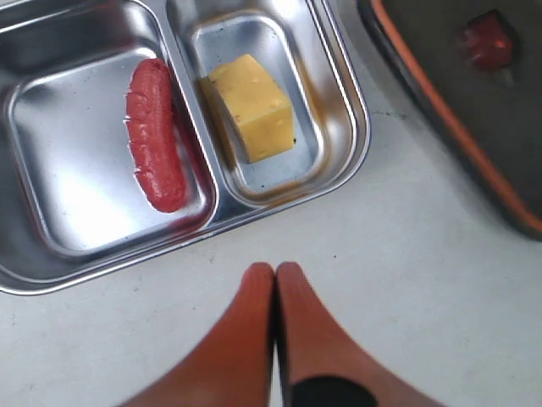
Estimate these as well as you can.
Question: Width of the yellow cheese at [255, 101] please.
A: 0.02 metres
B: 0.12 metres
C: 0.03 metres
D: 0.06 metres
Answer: C: 0.03 metres

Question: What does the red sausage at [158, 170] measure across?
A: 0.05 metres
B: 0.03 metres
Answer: B: 0.03 metres

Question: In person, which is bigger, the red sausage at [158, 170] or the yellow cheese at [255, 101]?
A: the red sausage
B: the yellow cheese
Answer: A: the red sausage

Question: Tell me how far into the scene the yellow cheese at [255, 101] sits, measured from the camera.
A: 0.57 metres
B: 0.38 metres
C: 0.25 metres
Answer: C: 0.25 metres

